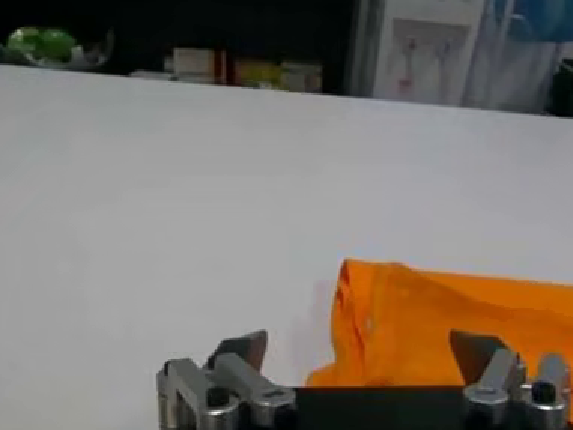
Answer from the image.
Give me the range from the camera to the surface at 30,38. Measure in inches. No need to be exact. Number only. 64
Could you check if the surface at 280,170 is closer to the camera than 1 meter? Yes.
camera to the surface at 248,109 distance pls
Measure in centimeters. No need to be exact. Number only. 62
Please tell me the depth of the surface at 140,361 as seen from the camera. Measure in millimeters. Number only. 276
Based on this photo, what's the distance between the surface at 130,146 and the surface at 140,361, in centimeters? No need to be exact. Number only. 28
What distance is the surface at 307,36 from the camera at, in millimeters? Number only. 1790
